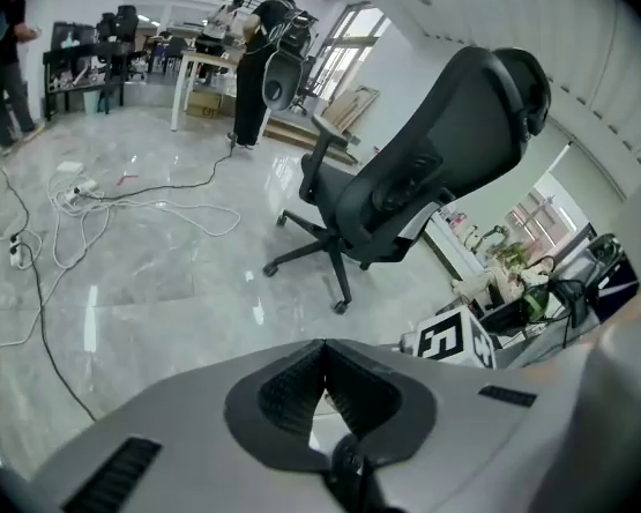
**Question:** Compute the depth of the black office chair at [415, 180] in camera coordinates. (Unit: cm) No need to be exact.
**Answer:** 49 centimetres.

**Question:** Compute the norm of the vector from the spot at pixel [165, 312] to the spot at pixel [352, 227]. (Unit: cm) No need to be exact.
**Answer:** 73 centimetres.

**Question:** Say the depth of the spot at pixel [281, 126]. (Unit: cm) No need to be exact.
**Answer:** 227 centimetres.

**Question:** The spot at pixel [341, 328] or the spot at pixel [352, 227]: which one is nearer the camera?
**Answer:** The spot at pixel [352, 227].

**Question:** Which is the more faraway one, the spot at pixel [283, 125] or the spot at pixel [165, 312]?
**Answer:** The spot at pixel [283, 125].

